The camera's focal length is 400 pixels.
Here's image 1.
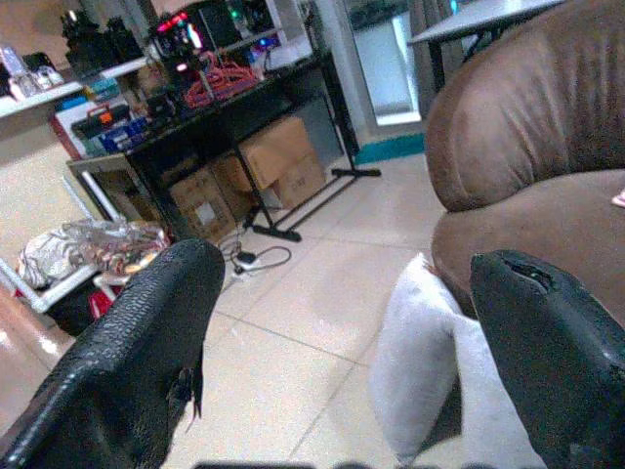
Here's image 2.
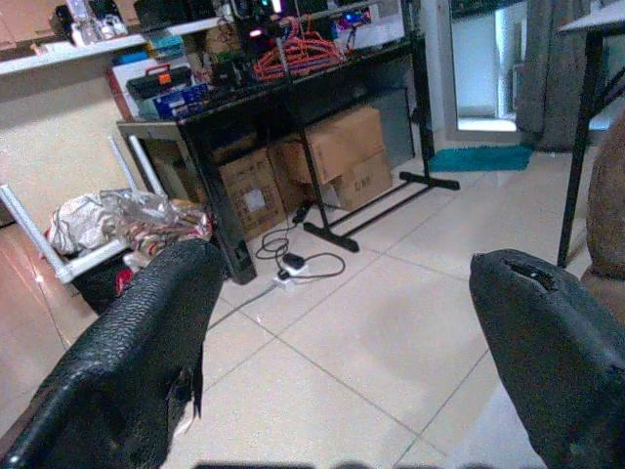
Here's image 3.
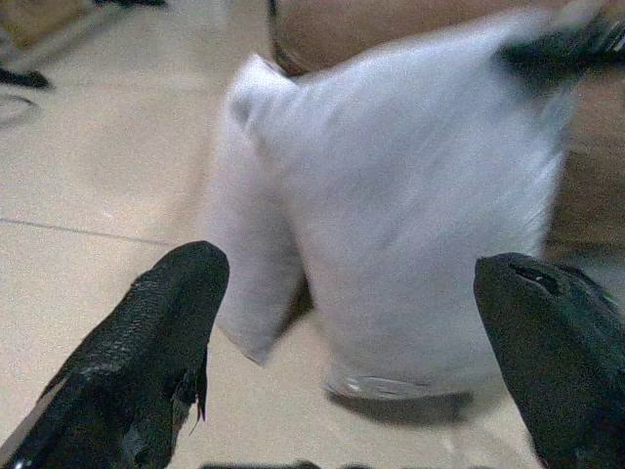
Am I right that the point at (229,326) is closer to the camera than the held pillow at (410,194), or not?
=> no
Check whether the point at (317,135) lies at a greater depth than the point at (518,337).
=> yes
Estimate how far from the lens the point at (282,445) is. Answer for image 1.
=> 104.0 cm
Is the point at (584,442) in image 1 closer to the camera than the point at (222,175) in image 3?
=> yes
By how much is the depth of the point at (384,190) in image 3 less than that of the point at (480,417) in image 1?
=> 31.0 cm
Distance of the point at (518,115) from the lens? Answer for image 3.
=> 29.6 cm
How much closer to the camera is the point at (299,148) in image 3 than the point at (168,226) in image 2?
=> 108.0 cm
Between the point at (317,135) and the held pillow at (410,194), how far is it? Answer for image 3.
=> 9.3 cm
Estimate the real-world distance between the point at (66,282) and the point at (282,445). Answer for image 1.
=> 134.4 cm
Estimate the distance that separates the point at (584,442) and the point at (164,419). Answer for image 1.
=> 7.0 cm
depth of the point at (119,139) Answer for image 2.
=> 191.5 cm
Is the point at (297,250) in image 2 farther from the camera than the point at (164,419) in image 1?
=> yes
